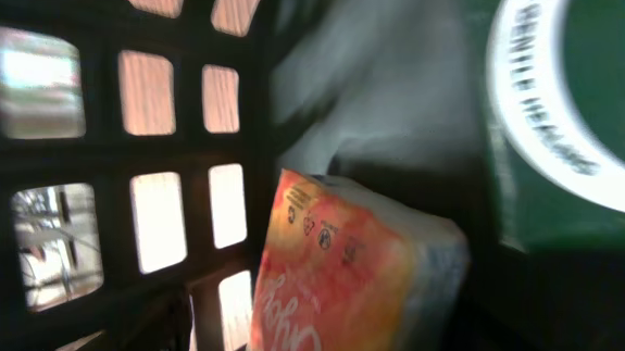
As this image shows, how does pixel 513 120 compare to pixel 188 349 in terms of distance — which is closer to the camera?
pixel 513 120

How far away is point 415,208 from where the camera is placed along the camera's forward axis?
0.09m

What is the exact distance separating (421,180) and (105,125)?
7.8 centimetres

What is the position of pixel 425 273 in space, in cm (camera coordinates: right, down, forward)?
(2.2, 1.9, 6.8)

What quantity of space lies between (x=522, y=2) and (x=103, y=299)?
0.11 meters

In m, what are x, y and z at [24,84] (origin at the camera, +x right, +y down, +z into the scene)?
(-0.055, -0.018, 0.066)

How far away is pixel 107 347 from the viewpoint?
60 millimetres

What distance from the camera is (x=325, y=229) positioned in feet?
0.27

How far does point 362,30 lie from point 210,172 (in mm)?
59

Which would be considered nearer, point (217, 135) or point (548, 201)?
point (548, 201)

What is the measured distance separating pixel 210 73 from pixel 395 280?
7.4 centimetres

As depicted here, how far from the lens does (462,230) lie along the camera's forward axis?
0.09 meters

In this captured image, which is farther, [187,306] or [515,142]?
[187,306]

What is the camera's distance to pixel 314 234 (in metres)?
0.09

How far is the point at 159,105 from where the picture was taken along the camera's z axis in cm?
8.8

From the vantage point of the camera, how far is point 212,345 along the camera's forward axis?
106mm

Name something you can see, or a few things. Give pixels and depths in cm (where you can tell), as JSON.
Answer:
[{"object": "orange packet", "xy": [336, 277], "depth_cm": 7.7}, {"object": "white ring", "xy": [575, 104]}]

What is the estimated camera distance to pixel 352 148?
0.343 feet
